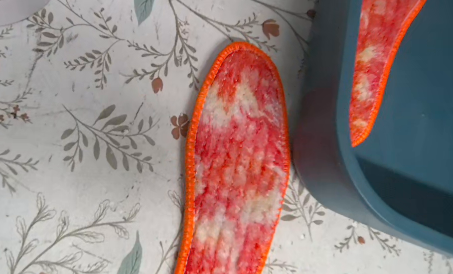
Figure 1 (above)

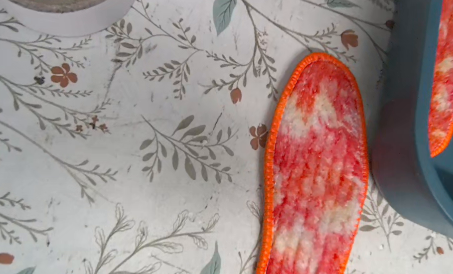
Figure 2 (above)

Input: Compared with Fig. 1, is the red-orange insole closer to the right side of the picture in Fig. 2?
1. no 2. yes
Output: 2. yes
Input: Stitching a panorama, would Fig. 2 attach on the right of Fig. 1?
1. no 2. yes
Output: 1. no
